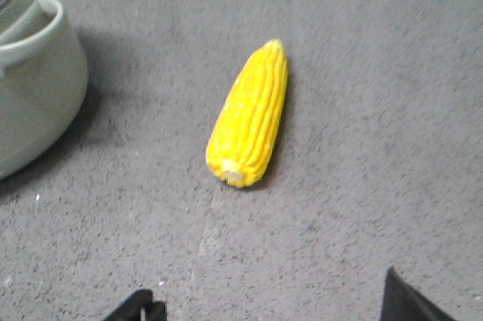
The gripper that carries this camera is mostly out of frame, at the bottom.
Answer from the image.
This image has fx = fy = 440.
### How much left-right adjustment before the fingers are lined up with the yellow corn seen at (241, 142)?
left 2.0 centimetres

### Going 10 centimetres along the direction the fingers point: short of the yellow corn seen at (241, 142) still?
yes

